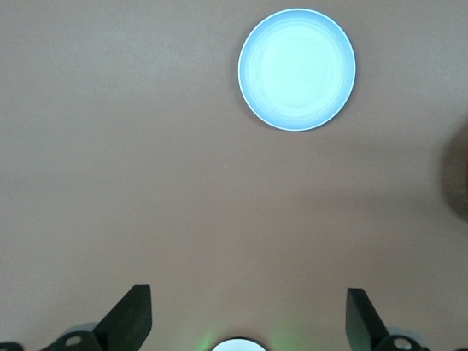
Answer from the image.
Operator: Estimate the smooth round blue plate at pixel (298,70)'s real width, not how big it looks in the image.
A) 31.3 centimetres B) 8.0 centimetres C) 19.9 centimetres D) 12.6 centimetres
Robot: C
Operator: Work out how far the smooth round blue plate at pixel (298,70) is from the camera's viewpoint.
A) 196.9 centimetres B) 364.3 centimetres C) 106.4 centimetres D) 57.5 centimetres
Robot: D
